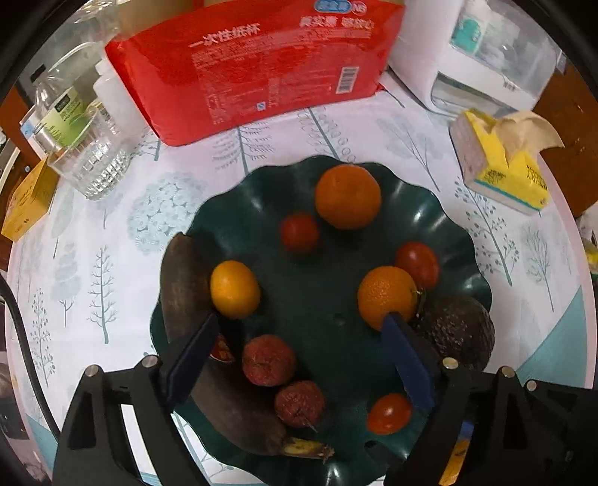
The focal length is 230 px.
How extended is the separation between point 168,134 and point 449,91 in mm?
347

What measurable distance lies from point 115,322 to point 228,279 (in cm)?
12.7

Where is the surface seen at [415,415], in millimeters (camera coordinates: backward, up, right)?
(-117, -115, 84)

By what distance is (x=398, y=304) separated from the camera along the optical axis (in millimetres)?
116

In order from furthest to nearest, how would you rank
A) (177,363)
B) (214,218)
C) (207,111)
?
(207,111)
(214,218)
(177,363)

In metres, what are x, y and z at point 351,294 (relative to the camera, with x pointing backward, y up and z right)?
(-0.151, -0.028, 0.037)

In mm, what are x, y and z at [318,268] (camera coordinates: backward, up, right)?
(-157, -11, 14)

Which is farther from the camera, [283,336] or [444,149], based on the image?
[444,149]

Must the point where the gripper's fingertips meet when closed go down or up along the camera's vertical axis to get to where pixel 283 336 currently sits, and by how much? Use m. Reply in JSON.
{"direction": "down", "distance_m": 0.019}

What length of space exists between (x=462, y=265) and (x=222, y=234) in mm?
183

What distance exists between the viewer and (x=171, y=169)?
0.199 metres

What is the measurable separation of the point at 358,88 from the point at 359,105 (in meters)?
0.024

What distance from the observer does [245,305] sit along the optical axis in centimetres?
13.1

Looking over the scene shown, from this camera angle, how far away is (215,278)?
0.130 metres

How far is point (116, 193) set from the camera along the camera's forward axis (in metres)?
0.192

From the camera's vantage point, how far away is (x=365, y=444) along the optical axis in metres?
0.114

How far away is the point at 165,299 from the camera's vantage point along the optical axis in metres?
0.115

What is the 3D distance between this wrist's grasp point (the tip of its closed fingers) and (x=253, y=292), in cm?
2.9

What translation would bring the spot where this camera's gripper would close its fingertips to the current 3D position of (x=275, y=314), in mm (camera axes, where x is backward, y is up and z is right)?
(-17, -5, -14)

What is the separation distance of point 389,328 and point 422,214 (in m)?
0.102

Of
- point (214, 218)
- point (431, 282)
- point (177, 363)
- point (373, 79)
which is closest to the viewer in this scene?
point (177, 363)

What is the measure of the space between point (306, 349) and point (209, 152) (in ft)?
0.660

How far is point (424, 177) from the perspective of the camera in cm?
19.6

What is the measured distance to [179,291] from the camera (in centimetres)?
11.4

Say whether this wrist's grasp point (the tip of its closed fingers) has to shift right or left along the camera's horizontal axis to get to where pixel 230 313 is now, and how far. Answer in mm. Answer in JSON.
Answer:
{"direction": "left", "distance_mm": 40}

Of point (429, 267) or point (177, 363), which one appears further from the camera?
point (429, 267)

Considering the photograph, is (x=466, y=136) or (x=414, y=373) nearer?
(x=414, y=373)
